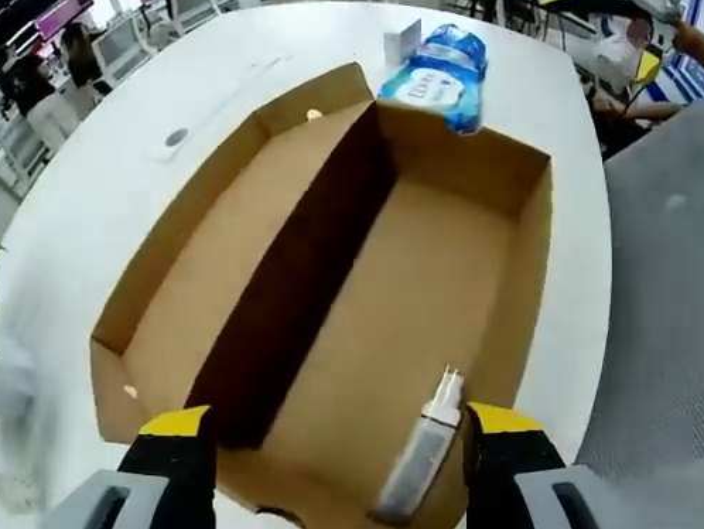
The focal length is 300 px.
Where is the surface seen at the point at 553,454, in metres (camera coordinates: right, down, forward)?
(0.063, 0.057, 0.062)

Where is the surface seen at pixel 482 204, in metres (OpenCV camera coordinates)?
(0.126, -0.058, 0.264)

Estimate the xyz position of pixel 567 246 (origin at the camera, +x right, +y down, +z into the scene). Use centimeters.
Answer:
(22.2, -2.1, 24.9)

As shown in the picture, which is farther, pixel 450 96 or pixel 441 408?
pixel 450 96

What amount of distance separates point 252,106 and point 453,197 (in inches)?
12.36

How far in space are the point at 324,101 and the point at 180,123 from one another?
0.983ft

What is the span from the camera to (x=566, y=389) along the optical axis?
193 mm

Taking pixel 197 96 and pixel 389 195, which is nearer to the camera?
pixel 389 195

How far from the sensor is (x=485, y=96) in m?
0.358

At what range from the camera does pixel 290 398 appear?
209mm

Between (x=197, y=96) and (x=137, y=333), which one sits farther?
(x=197, y=96)

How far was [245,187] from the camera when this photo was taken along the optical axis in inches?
10.09

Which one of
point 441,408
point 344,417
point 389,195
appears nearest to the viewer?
point 441,408

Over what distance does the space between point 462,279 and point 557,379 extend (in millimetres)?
126

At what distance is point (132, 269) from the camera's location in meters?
0.221

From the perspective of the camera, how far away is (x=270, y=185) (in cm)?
22.0

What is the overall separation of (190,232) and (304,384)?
0.603 ft

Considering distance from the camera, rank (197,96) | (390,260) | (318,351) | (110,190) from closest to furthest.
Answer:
(318,351) → (390,260) → (110,190) → (197,96)

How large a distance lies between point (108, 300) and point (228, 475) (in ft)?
0.634

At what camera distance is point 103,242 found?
29.9 cm

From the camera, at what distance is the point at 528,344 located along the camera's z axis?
5.16 inches

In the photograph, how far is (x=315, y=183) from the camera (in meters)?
0.188

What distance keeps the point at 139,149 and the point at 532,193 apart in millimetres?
549
